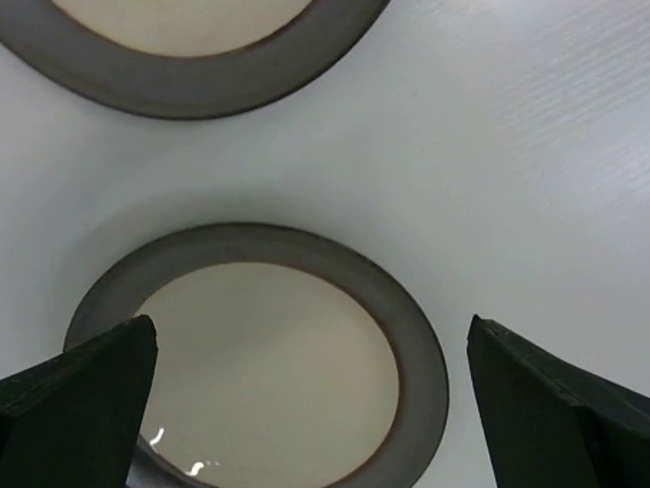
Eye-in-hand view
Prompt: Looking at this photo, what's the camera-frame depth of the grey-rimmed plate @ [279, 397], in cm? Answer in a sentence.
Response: Its depth is about 35 cm.

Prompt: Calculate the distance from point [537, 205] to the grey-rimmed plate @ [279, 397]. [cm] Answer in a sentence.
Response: That's roughly 19 cm.

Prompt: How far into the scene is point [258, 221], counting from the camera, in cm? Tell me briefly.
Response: Approximately 31 cm.

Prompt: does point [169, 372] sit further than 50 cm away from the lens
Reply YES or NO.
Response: NO.

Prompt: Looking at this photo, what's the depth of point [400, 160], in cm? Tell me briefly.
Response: Roughly 29 cm.

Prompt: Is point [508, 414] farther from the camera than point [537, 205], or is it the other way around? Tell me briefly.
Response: Point [537, 205], I'd say.

